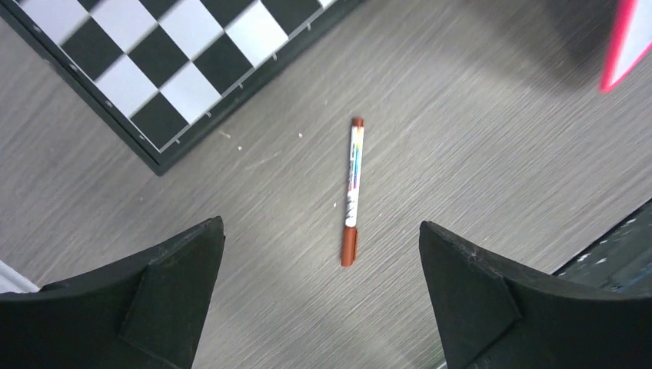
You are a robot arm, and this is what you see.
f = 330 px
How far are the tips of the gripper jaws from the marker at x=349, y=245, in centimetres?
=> 17.7
